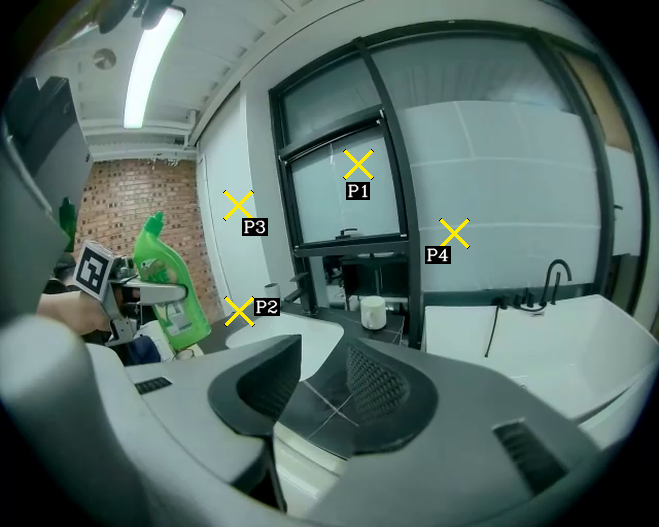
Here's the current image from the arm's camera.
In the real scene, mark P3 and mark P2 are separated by 86 cm, point to point.
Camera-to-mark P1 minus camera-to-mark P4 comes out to 17 cm.
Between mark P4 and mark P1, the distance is 75 cm.
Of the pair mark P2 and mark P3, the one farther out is mark P3.
